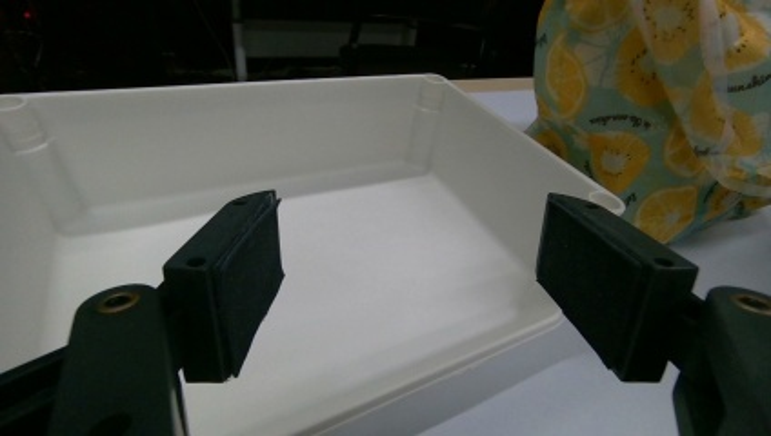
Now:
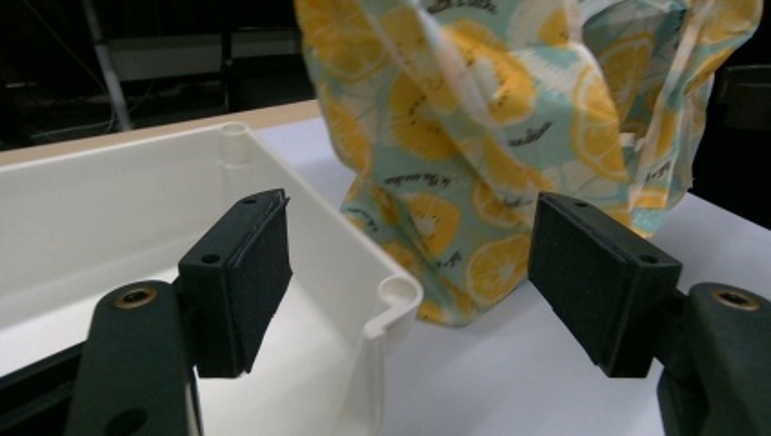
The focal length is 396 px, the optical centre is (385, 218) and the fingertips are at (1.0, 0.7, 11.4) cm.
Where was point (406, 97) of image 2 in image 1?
[632, 49]
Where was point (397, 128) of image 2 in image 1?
[619, 74]
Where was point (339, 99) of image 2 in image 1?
[573, 46]
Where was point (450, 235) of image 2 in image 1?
[633, 175]
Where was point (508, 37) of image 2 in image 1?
[748, 1]
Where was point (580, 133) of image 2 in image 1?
out of view
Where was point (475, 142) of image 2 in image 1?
[685, 92]
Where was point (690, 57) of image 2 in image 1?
out of view
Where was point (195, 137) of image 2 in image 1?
[396, 81]
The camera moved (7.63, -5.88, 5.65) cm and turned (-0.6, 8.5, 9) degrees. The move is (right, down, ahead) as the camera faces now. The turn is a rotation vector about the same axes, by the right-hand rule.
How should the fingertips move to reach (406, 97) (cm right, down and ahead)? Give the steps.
In image 1: (632, 49)
Lens distortion: small
Without the rotation = (632, 49) rotated by (0.6, -8.5, -9) degrees = (531, 26)
Disparity in x = 531 - 406 = 125 px
Pixels from centre = 531 - 385 = 146 px
Depth = (focal length × move right - pixels from centre × move ahead) / disparity = (396 × 7.63 - 146 × 5.65) / 125 = (3021.48 - 824.9) / 125 = 2196.58 / 125 = 17.6 cm
Right of the camera = (x - centre x) × depth / focal length = (406 - 385) × 17.6 / 396 = 0.9 cm
Down from the camera = (y - centre y) × depth / focal length = (97 - 218) × 17.6 / 396 = -5.4 cm
From the fingertips = (right, down, depth) - fingertips = (0.9, -5.4, 17.6) - (1.0, 0.7, 11.4) = (-0.1, -6.1, 6.2) cm
Between the fingers? no
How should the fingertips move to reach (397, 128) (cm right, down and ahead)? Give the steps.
In image 1: (619, 74)
Lens distortion: small
Without the rotation = (619, 74) rotated by (0.6, -8.5, -9) degrees = (523, 51)
Disparity in x = 523 - 397 = 126 px
Pixels from centre = 523 - 385 = 138 px
Depth = (focal length × move right - pixels from centre × move ahead) / disparity = (396 × 7.63 - 138 × 5.65) / 126 = (3021.48 - 779.7) / 126 = 2241.78 / 126 = 17.8 cm
Right of the camera = (x - centre x) × depth / focal length = (397 - 385) × 17.8 / 396 = 0.5 cm
Down from the camera = (y - centre y) × depth / focal length = (128 - 218) × 17.8 / 396 = -4.0 cm
From the fingertips = (right, down, depth) - fingertips = (0.5, -4.0, 17.8) - (1.0, 0.7, 11.4) = (-0.5, -4.7, 6.4) cm
Between the fingers? no
